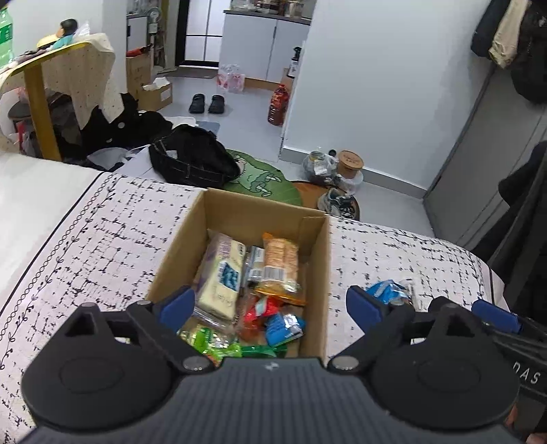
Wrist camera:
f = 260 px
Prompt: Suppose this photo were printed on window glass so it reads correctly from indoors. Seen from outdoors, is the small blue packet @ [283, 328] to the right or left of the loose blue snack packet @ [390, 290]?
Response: right

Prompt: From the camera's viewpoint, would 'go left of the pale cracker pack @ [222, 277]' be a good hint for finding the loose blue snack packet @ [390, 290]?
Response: no

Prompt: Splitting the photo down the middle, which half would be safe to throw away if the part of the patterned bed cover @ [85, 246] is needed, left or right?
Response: right

